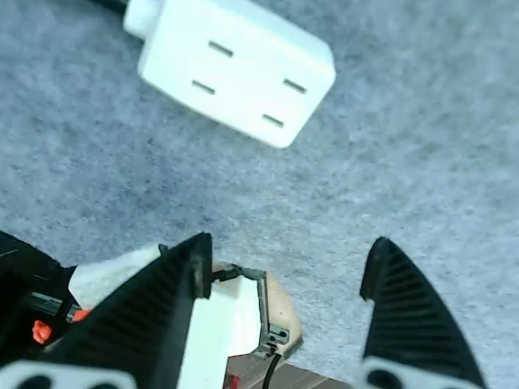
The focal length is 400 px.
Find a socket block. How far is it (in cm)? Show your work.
Location: (237, 71)
Edge pixels: (127, 3), (317, 107)
Span in pixels = sqrt((317 - 127)^2 + (107 - 3)^2) = 217 px
Actual span: about 5.5 cm
Depth = focal length * actual span / span in pixels = 400 * 5.5 / 217 = 10.1 cm
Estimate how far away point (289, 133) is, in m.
0.116
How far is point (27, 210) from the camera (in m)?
0.184
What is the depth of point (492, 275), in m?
0.175
